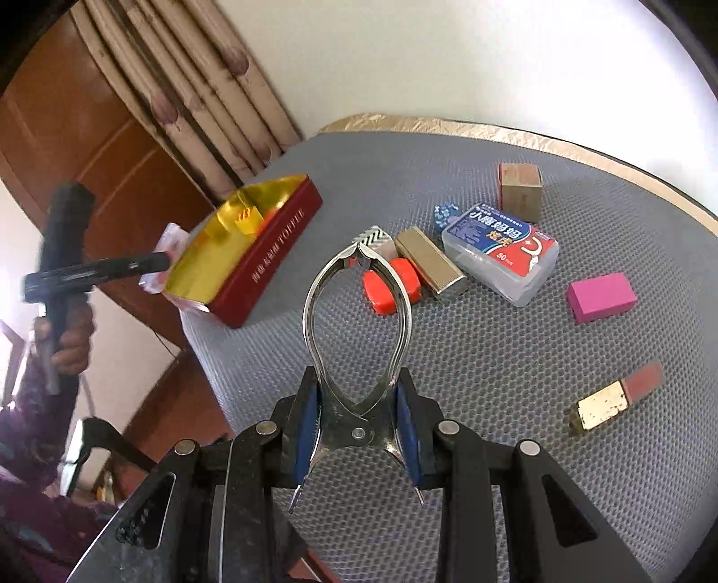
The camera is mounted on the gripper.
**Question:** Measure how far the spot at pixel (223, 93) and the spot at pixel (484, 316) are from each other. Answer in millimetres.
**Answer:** 985 millimetres

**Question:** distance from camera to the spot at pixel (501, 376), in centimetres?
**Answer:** 17.9 centimetres

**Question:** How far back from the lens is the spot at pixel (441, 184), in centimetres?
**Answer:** 32.9 centimetres

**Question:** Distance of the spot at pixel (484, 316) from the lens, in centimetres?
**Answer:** 21.0 centimetres

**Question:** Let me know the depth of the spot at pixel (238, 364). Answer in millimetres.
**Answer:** 285 millimetres

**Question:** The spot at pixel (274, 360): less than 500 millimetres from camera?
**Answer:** yep

